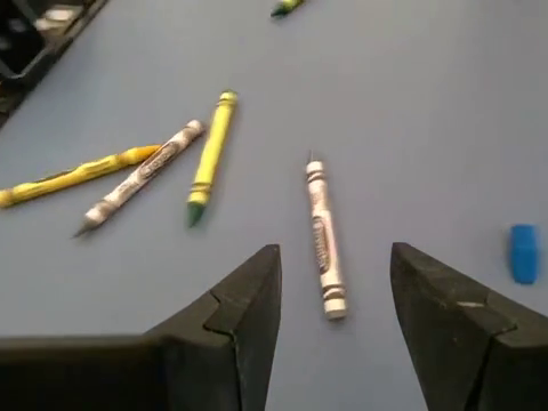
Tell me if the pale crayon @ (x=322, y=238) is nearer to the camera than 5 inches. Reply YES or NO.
NO

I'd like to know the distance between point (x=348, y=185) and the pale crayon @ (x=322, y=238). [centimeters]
Around 3.6 centimeters.

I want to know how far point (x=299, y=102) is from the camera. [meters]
0.224 meters or so.

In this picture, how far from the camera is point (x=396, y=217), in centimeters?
It's roughly 17.5 centimeters from the lens.

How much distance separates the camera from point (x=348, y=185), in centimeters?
About 18.8 centimeters from the camera.

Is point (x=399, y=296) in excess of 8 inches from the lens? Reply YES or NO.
NO

